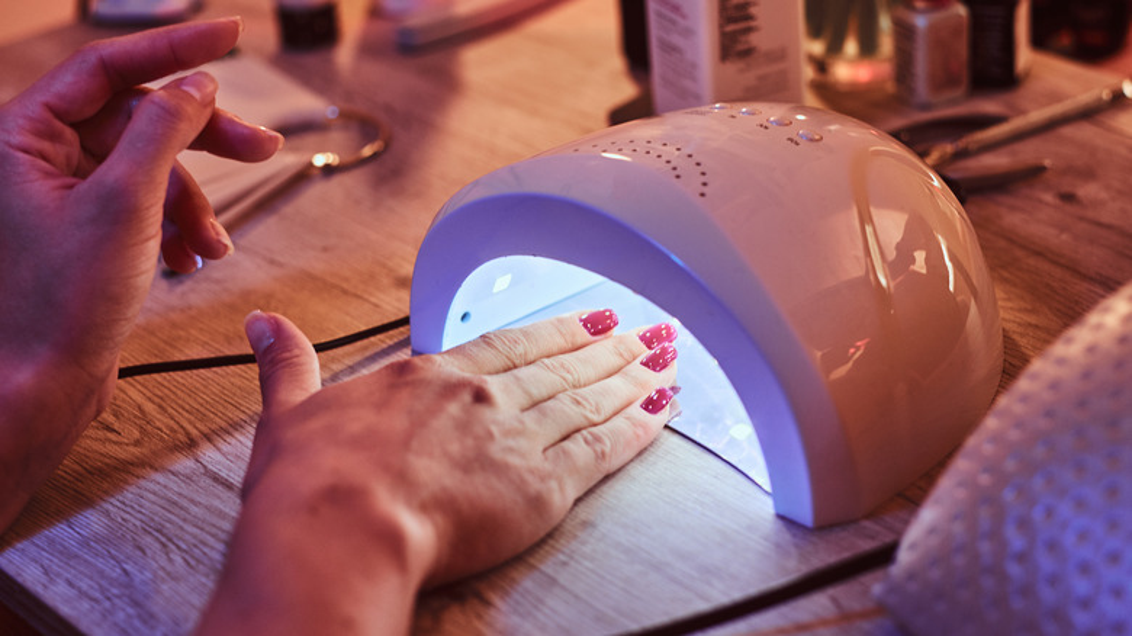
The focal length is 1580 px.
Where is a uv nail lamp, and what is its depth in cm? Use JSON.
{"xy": [746, 286], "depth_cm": 52.9}
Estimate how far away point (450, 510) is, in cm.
53.3
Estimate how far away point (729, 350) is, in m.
0.54
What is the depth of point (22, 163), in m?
0.60
